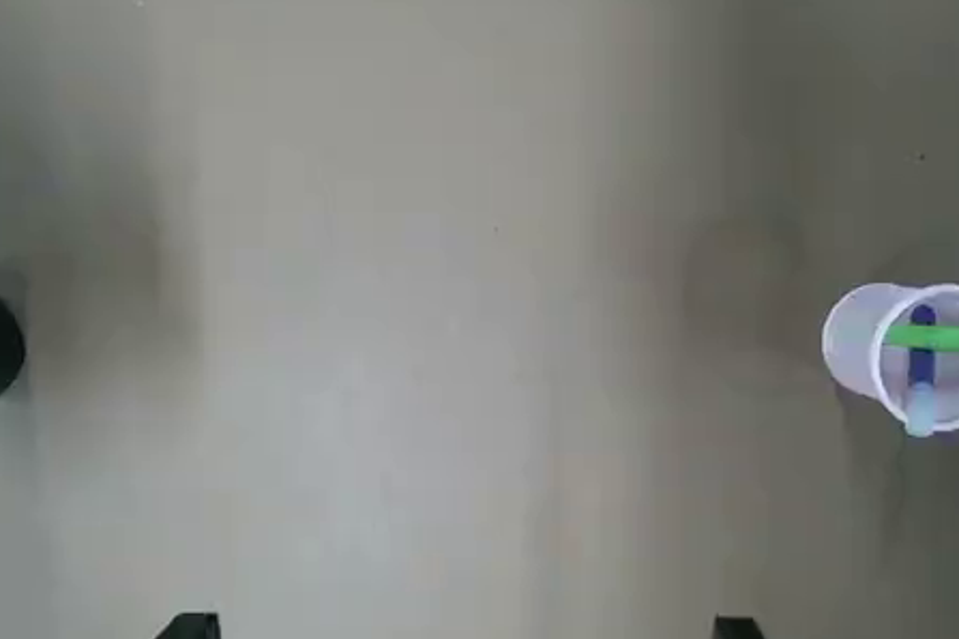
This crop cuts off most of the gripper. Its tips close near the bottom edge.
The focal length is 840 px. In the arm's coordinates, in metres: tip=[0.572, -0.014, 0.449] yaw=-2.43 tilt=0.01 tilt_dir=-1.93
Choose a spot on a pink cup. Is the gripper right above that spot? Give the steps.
Pink cup: pixel (863, 344)
Going straight down, the gripper lands at: (509, 354)
Error right in the picture: about 0.227 m
Error up in the picture: about 0.015 m
Picture right, in the arm's axes = (cos(yaw), sin(yaw)) = (cos(-2.43), sin(-2.43)) = (-0.757, -0.653)
Picture up, in the arm's axes = (-sin(yaw), cos(yaw)) = (0.653, -0.757)
Move = error right * picture right + error up * picture up = 0.227 * (-0.757, -0.653) + 0.015 * (0.653, -0.757) = (-0.162, -0.160) m
New position = tip + move = (0.572, -0.014) + (-0.162, -0.160) = (0.410, -0.174) m
Distance to move = sqrt((-0.162)^2 + (-0.160)^2) = 0.228 m
Lined up (within 0.02 m)? 0.228 >= 0.02, so no
